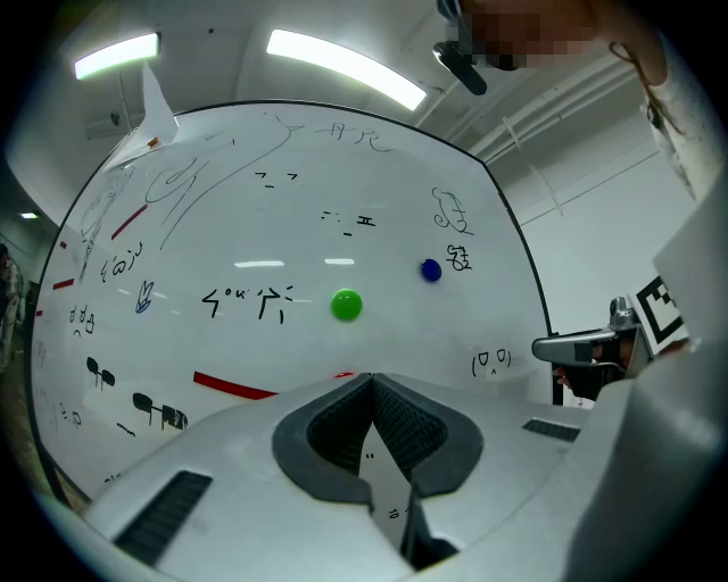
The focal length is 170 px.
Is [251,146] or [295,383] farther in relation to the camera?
[251,146]

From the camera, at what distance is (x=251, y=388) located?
0.12 meters

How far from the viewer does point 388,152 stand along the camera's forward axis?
0.28 m

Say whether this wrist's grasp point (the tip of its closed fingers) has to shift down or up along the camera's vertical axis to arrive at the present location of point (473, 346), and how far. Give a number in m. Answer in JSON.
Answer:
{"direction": "down", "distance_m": 0.020}

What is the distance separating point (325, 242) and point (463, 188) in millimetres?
342

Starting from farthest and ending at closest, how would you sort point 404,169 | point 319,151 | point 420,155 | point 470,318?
point 420,155
point 404,169
point 319,151
point 470,318

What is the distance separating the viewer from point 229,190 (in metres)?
0.17

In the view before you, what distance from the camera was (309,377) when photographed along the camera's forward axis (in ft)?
0.46

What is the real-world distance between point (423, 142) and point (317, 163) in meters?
0.32

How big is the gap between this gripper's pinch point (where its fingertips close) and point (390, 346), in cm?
6.1

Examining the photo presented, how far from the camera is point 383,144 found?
0.942 ft

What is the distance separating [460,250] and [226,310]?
0.31 m

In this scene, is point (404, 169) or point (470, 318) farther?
point (404, 169)

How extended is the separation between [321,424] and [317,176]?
27.0 cm

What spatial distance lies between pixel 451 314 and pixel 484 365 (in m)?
0.09

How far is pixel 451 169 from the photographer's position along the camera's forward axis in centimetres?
33.4

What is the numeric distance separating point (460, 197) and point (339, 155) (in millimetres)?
245

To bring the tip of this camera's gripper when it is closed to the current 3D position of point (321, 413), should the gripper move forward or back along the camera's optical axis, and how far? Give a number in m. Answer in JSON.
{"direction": "back", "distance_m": 0.046}

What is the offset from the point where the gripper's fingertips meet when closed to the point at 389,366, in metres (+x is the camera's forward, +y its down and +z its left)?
(0.052, 0.023, -0.015)

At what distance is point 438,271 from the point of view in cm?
20.7

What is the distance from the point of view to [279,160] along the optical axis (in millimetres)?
204

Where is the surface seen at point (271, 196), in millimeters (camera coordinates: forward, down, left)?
(183, -118, 119)

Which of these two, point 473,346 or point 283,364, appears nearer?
point 283,364

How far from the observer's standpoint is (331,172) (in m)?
0.22

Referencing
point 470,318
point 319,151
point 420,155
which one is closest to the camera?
point 470,318

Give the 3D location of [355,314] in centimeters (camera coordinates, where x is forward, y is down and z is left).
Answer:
(16.3, 2.3, 1.1)

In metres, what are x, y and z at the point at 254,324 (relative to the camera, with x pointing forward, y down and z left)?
(0.139, 0.031, 0.103)
